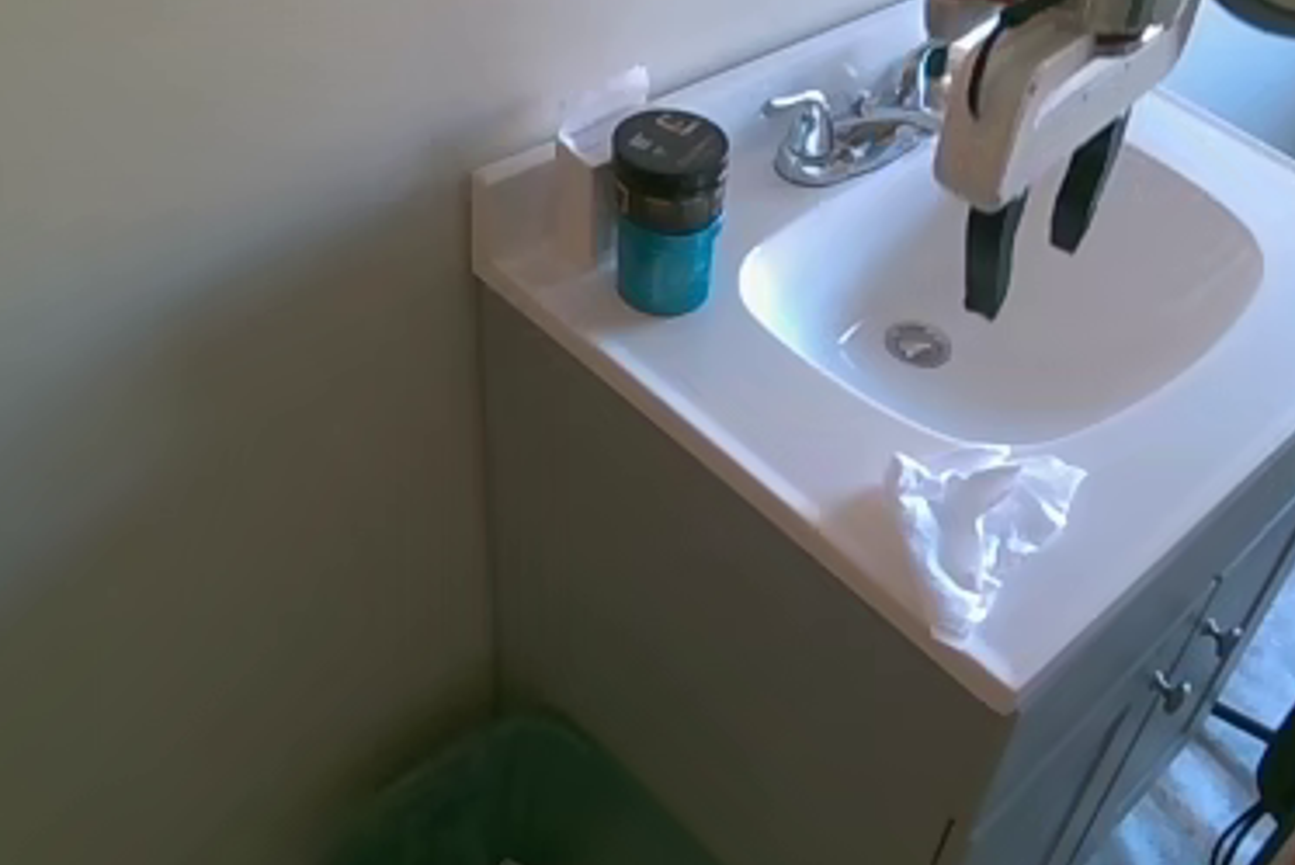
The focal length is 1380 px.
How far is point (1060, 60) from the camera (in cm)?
62.5
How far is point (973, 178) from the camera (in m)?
0.633
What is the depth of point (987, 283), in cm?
72.4
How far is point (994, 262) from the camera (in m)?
0.710
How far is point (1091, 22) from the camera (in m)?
0.626
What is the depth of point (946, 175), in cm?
64.2
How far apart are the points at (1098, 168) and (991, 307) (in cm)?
10.2
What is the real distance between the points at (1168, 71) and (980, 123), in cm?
18.1
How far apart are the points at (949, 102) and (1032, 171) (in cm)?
6.2
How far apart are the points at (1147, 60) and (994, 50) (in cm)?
14.9
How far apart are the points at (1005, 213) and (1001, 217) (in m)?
0.004
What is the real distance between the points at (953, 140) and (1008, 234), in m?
0.080
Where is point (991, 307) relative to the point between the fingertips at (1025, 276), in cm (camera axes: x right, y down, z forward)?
-2.4, 1.9, -3.9
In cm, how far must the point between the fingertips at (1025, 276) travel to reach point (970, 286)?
5.3
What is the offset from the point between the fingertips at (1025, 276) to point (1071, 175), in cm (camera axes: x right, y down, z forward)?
2.5, -5.6, -0.3
